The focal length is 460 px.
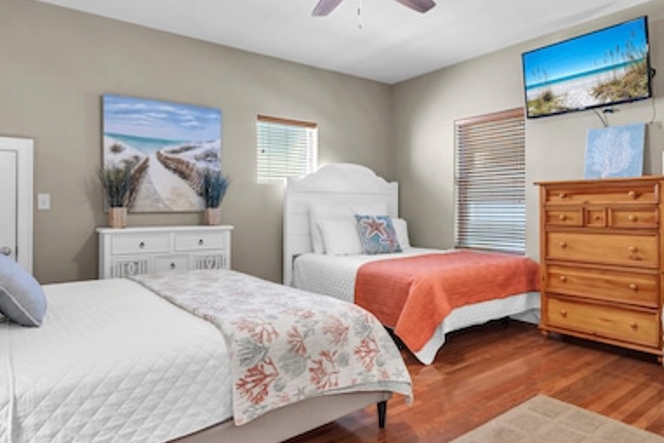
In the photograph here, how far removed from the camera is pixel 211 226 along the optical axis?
4165 mm

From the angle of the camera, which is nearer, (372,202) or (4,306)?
(4,306)

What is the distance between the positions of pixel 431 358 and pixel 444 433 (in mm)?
937

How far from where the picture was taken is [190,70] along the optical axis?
429 centimetres

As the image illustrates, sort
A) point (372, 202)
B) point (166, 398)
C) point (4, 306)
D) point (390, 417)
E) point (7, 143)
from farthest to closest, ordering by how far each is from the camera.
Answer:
point (372, 202) → point (7, 143) → point (390, 417) → point (4, 306) → point (166, 398)

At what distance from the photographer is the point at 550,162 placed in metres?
3.91

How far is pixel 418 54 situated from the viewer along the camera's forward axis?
4504 millimetres

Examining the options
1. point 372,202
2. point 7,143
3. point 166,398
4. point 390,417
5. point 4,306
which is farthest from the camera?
point 372,202

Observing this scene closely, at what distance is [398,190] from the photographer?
5485 millimetres

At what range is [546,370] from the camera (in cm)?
290

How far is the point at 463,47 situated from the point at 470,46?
0.08m

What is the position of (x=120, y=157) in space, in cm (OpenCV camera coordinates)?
(-169, -53, 399)

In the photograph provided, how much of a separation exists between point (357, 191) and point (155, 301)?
117 inches

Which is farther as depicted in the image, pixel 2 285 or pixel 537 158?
pixel 537 158

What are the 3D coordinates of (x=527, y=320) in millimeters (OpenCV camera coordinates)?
(1838, 922, 4050)

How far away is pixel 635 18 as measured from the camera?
10.6ft

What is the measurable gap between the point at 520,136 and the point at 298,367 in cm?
332

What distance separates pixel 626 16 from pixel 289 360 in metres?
3.61

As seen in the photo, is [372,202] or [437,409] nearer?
[437,409]

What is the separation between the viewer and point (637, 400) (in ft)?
7.85

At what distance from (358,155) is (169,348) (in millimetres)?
3928

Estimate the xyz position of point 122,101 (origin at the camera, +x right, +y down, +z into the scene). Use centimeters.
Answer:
(-167, -99, 397)

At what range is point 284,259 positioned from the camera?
4732 millimetres
